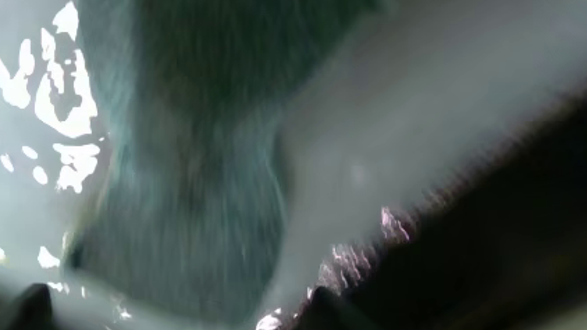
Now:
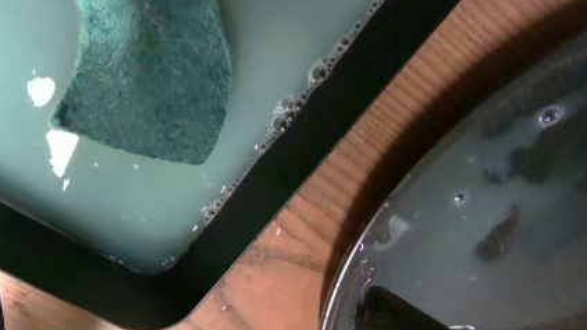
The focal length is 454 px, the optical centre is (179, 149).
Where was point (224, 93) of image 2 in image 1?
[274, 257]
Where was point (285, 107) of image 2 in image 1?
[344, 255]
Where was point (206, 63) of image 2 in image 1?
[257, 224]
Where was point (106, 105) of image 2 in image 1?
[132, 258]
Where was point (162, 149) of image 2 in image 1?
[193, 309]
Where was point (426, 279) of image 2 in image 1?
out of view
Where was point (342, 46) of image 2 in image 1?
[427, 198]
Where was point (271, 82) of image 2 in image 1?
[332, 228]
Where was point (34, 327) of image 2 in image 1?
out of view
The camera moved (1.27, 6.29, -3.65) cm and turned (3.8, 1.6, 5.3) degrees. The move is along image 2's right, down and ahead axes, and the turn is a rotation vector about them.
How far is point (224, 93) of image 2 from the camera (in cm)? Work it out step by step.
In image 1: (274, 257)
Lens distortion: small
Corrected for the turn = (274, 257) rotated by (-3.8, -1.6, -5.3) degrees = (273, 280)
Shift in y = 280 - 93 = 187 px
Pixels from centre = 280 - 149 = 131 px
Depth = (focal length * move down - pixels from centre * move ahead) / shift = (454 * 6.29 - 131 * (-3.65)) / 187 = (2855.66 - (-478.15)) / 187 = 3333.81 / 187 = 17.8 cm
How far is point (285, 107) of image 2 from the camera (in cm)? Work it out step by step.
In image 1: (344, 255)
Lens distortion: small
Corrected for the turn = (344, 255) rotated by (-3.8, -1.6, -5.3) degrees = (343, 271)
Shift in y = 271 - 107 = 164 px
Pixels from centre = 271 - 149 = 122 px
Depth = (focal length * move down - pixels from centre * move ahead) / shift = (454 * 6.29 - 122 * (-3.65)) / 164 = (2855.66 - (-445.3)) / 164 = 3300.96 / 164 = 20.1 cm
